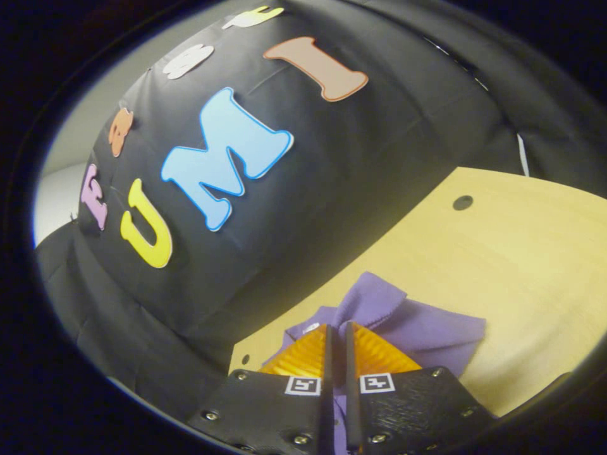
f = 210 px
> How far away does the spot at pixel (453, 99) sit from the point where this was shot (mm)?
333mm
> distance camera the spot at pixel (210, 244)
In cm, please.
57.8cm
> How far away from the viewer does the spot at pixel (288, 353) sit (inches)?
3.5in
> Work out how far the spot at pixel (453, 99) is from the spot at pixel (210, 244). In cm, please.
85.5cm
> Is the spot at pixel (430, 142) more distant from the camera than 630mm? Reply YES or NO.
NO
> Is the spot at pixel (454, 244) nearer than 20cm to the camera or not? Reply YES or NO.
NO
